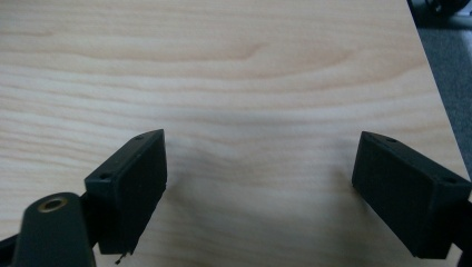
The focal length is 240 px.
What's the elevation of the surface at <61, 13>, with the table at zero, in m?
0.000 m

